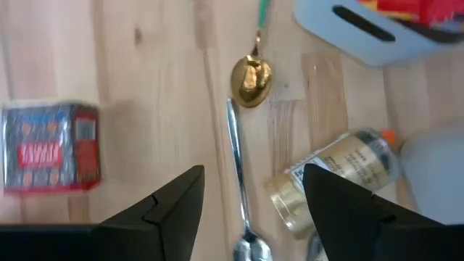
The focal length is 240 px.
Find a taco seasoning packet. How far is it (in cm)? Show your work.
Location: (48, 130)
Endpoints: (49, 103), (52, 192)
Span in the image = sqrt((52 - 49)**2 + (192 - 103)**2) = 89 px
True span ~ 7.7 cm
Depth = focal length * true span / span in the image = 240 * 7.7 / 89 = 20.8 cm
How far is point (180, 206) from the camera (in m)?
0.071
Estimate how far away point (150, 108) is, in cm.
24.9
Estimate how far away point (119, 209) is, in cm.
24.7
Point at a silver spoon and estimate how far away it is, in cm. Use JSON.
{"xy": [251, 250], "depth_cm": 23.4}
